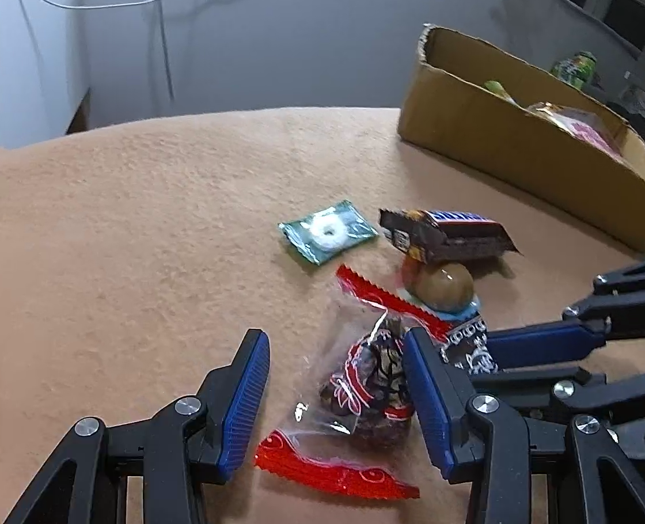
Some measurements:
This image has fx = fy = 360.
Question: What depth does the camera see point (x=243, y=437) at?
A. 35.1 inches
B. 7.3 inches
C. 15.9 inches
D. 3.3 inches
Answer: D. 3.3 inches

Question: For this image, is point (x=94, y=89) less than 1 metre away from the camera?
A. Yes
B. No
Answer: A. Yes

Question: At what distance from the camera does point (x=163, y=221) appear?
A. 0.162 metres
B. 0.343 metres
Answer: A. 0.162 metres

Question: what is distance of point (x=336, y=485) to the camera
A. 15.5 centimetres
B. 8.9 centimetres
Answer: B. 8.9 centimetres

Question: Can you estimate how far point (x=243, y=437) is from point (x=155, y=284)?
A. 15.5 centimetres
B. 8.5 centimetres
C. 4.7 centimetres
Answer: B. 8.5 centimetres

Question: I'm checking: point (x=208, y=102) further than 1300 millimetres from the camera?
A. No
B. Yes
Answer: A. No

